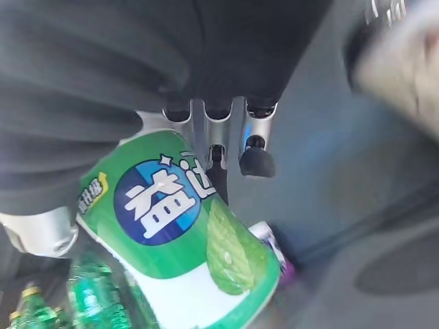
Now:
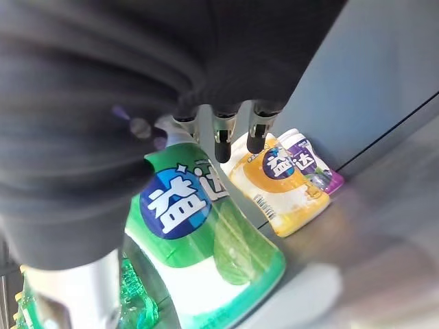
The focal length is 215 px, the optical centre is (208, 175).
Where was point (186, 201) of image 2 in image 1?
moved
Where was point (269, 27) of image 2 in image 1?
on the gripper
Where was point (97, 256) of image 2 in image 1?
on the gripper
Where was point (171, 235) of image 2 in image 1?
moved
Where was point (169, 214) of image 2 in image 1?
moved
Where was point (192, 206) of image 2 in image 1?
moved
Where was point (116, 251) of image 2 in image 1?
on the gripper
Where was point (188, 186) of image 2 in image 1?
moved
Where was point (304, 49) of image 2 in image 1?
on the gripper
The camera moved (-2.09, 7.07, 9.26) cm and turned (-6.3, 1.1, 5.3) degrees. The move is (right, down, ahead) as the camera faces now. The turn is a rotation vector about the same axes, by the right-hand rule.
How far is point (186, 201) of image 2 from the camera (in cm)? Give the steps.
Same point in image 1: it moved, so can't triangulate
Estimated depth ≈ 8.3 cm
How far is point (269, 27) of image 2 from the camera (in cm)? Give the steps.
Same point in image 1: it moves with the camera, so can't triangulate
Estimated depth ≈ 5.4 cm
